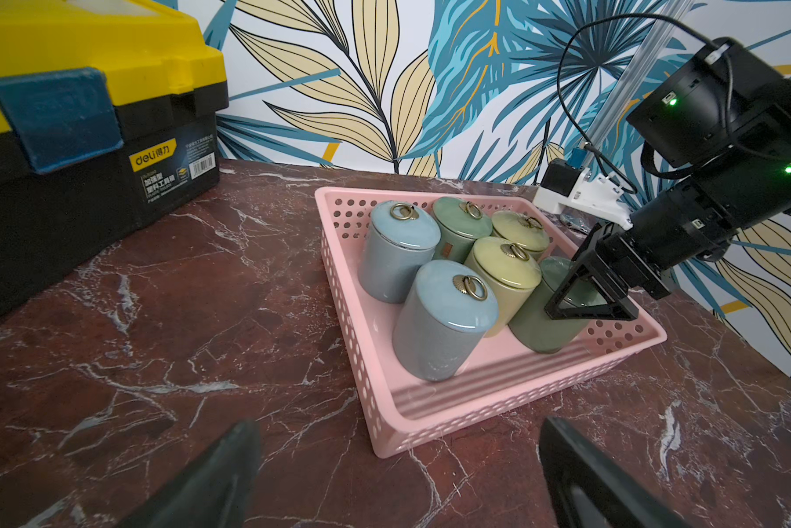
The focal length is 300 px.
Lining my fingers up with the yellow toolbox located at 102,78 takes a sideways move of 22.7 centimeters to the left.
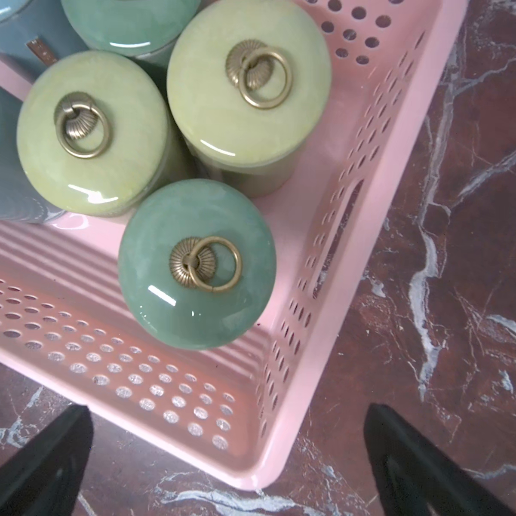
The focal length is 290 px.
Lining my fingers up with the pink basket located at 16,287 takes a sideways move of 16.3 centimeters to the left.
